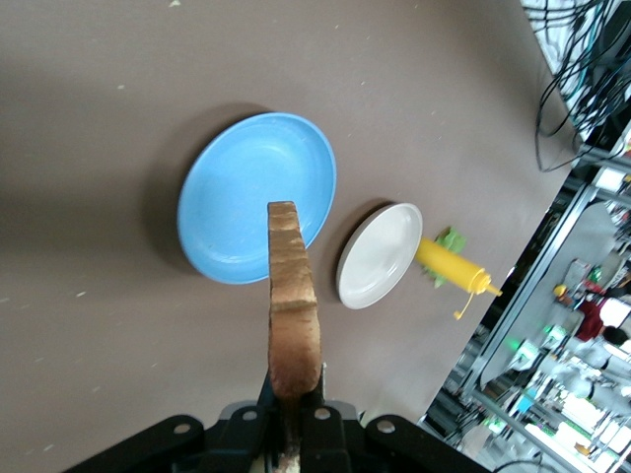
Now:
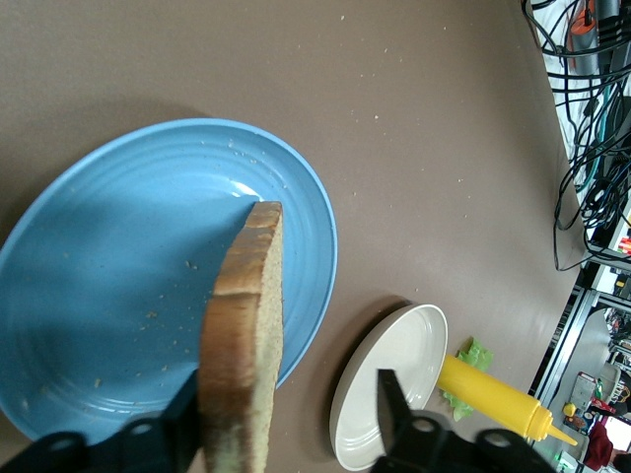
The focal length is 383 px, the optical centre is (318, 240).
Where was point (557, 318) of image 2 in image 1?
[543, 211]
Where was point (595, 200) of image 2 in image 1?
[587, 106]
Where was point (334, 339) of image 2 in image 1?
[338, 227]
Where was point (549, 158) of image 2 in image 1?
[529, 77]
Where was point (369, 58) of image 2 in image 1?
[356, 46]
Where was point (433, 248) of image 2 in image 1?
[411, 164]
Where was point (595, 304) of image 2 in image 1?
[592, 199]
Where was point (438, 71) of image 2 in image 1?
[411, 38]
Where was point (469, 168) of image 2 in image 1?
[442, 102]
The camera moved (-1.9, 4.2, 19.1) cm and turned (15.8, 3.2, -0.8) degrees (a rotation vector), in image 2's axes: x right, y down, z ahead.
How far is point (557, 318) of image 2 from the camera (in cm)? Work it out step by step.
In image 1: (543, 211)
Lens distortion: small
Without the rotation = (543, 211) rotated by (-15.8, -3.2, 0.8) degrees = (518, 320)
Shift in x = 518 - 557 = -39 px
Pixels from centre = 518 - 318 = 200 px
Depth = (focal length · move right - pixels from centre · move ahead) / shift = (383 · (-1.9) - 200 · 19.1) / (-39) = (-727.7 - 3820) / (-39) = -4547.7 / (-39) = 116.6 cm
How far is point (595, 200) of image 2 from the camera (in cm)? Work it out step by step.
In image 1: (587, 106)
Lens distortion: small
Without the rotation = (587, 106) rotated by (-15.8, -3.2, 0.8) degrees = (544, 223)
Shift in x = 544 - 595 = -51 px
Pixels from centre = 544 - 318 = 226 px
Depth = (focal length · move right - pixels from centre · move ahead) / shift = (383 · (-1.9) - 226 · 19.1) / (-51) = (-727.7 - 4316.6) / (-51) = -5044.3 / (-51) = 98.9 cm
